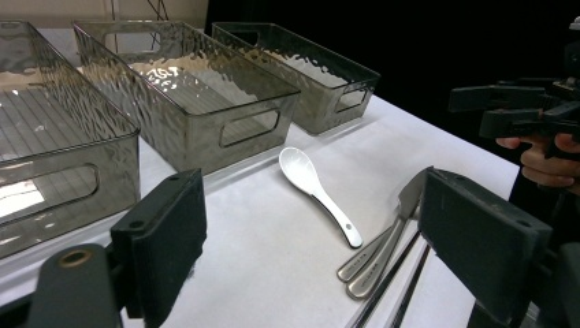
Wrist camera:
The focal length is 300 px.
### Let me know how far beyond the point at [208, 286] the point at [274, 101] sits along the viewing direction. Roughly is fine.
4 inches

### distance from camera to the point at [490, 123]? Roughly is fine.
10 inches

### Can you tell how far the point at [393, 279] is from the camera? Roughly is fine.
10 inches

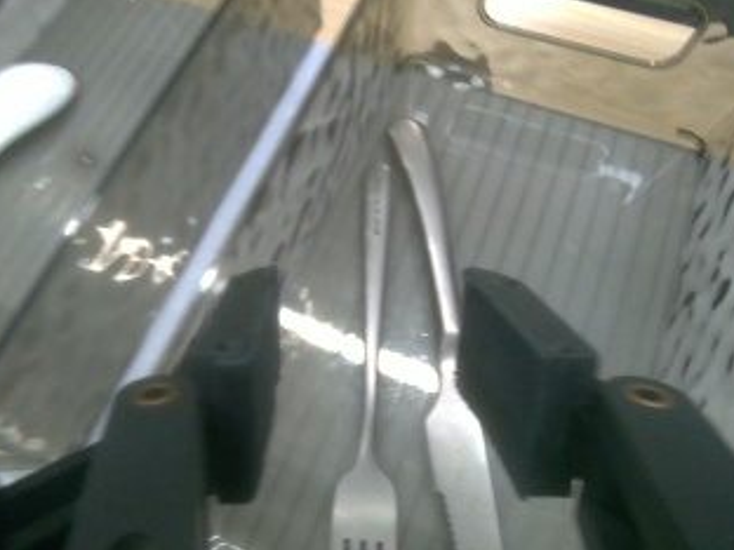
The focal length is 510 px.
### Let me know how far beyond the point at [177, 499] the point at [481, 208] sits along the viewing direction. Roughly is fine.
7 inches

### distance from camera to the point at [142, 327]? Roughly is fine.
8 inches

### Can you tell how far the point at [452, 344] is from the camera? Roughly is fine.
8 inches

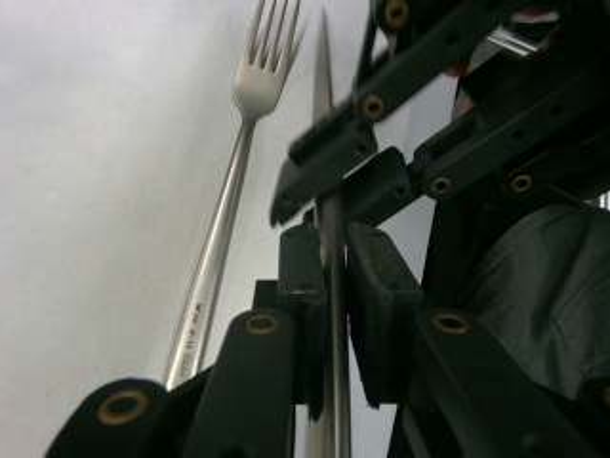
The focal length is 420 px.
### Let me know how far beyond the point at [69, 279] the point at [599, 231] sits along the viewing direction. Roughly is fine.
5 inches

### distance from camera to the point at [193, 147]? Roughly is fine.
8 inches

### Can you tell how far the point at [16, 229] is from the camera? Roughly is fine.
7 inches

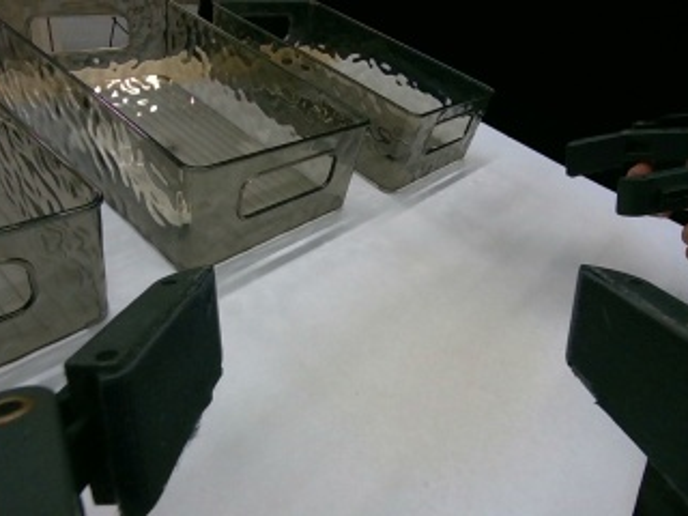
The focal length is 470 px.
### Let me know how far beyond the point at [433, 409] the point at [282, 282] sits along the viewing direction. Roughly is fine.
2 inches

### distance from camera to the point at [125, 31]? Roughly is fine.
17 inches

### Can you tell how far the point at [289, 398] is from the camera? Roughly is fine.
10 inches

